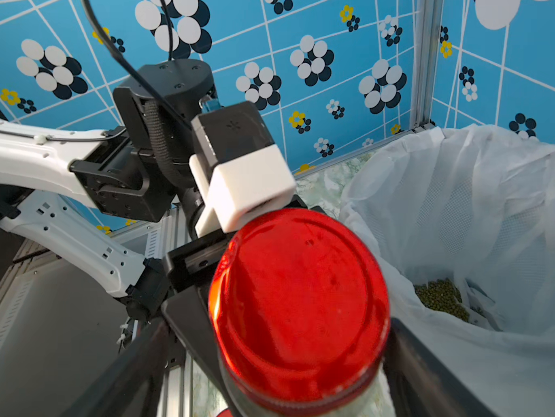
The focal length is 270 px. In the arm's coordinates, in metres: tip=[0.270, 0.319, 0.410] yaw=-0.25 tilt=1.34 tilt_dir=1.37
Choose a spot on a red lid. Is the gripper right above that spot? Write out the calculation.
Red lid: at (302, 311)
Spot straight below the gripper: (269, 333)
Error right in the picture ~ 0.014 m
Error up in the picture ~ -0.003 m
Picture right, in the arm's axes = (cos(yaw), sin(yaw)) = (cos(-0.25), sin(-0.25)) = (0.969, -0.247)
Picture up, in the arm's axes = (-sin(yaw), cos(yaw)) = (0.247, 0.969)
Move = error right * picture right + error up * picture up = 0.014 * (0.969, -0.247) + (-0.003) * (0.247, 0.969) = (0.013, -0.006) m
Goal = tip + move = (0.270, 0.319) + (0.013, -0.006) = (0.283, 0.313) m
Length of the move = sqrt(0.013**2 + (-0.006)**2) = 0.014 m
Lined up (within 0.02 m)? 0.014 < 0.02, so yes
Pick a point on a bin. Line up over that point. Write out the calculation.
Bin: at (494, 215)
Spot straight below the gripper: (269, 333)
Error right in the picture ~ 0.247 m
Error up in the picture ~ 0.200 m
Picture right, in the arm's axes = (cos(yaw), sin(yaw)) = (cos(-0.25), sin(-0.25)) = (0.969, -0.247)
Picture up, in the arm's axes = (-sin(yaw), cos(yaw)) = (0.247, 0.969)
Move = error right * picture right + error up * picture up = 0.247 * (0.969, -0.247) + 0.200 * (0.247, 0.969) = (0.289, 0.133) m
Goal = tip + move = (0.270, 0.319) + (0.289, 0.133) = (0.559, 0.452) m
Length of the move = sqrt(0.289**2 + 0.133**2) = 0.318 m
Lined up before the move (within 0.02 m)? 0.318 >= 0.02, so no
